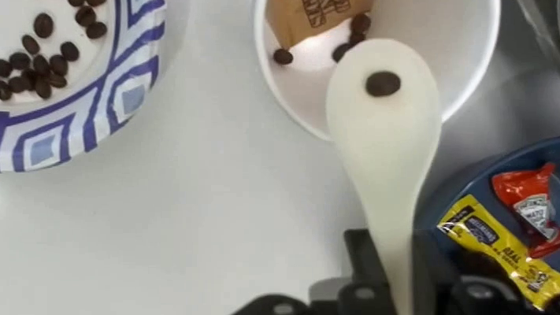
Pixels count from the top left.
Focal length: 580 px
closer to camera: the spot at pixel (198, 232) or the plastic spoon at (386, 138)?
The plastic spoon at (386, 138)

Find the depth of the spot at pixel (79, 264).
33.1 cm

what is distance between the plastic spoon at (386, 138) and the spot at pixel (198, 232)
19.7 cm

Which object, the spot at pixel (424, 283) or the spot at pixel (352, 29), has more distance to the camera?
The spot at pixel (352, 29)

